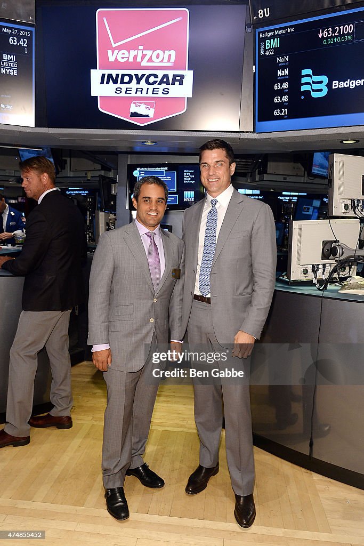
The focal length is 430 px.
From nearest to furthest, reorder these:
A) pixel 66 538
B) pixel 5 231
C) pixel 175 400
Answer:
pixel 66 538 → pixel 175 400 → pixel 5 231

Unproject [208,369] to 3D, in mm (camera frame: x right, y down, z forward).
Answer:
(144, 518, 2311)

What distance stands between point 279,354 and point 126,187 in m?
2.39

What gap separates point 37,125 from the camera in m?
3.14

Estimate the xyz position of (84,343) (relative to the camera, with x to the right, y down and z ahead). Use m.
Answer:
(-1.05, 0.76, 4.63)

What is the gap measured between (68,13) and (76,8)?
2.6 inches

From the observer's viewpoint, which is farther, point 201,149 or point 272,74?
point 272,74

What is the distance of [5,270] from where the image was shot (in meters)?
2.94

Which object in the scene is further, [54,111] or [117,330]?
[54,111]

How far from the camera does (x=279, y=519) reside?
7.19 ft

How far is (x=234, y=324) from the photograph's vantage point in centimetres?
214

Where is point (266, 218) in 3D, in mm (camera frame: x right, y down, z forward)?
(416, -268, 2107)

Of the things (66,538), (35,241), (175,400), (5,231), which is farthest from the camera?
(5,231)

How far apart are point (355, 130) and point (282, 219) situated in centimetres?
403

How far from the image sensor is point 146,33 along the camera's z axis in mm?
2918

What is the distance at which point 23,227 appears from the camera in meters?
6.32

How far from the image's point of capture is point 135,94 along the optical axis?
3.01 m

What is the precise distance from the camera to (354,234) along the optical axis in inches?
120

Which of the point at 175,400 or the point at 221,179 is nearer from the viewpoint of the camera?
the point at 221,179

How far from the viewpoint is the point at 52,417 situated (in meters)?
3.12

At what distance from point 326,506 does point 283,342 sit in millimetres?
928

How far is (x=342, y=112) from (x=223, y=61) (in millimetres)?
887

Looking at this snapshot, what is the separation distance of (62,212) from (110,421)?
1399 millimetres
